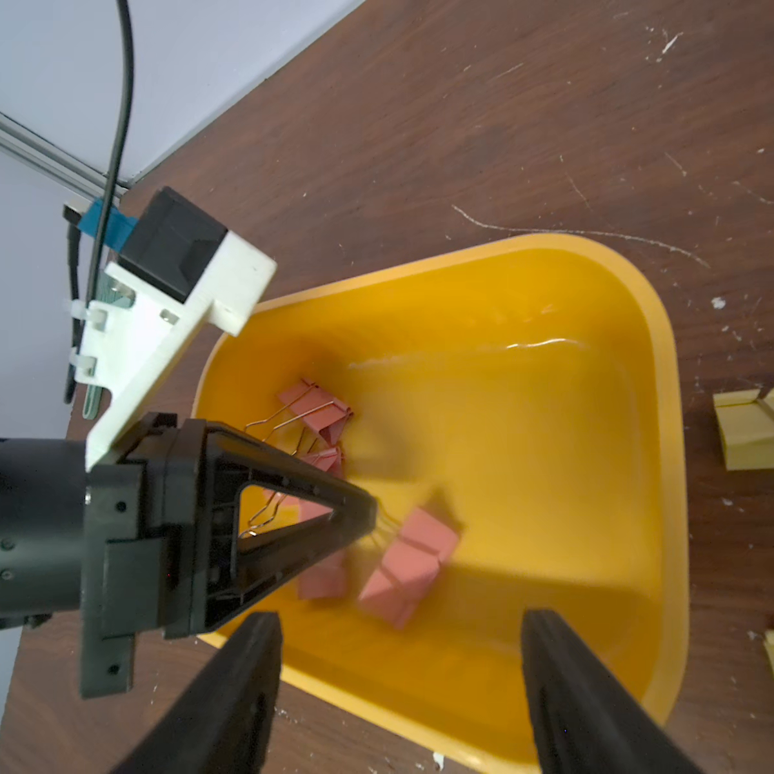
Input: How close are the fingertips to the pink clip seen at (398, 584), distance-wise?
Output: approx. 131 mm
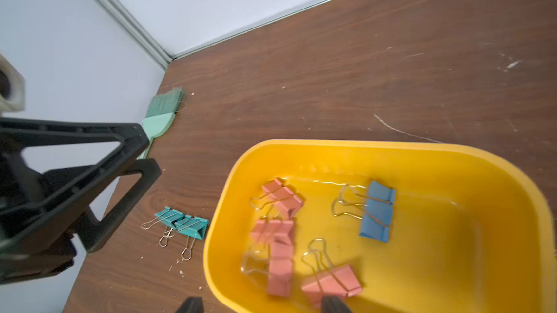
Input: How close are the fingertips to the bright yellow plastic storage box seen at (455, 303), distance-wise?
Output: approx. 189 mm
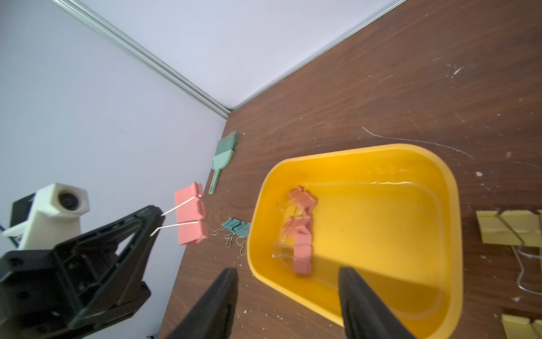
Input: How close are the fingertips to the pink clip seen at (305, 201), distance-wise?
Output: approx. 226 mm
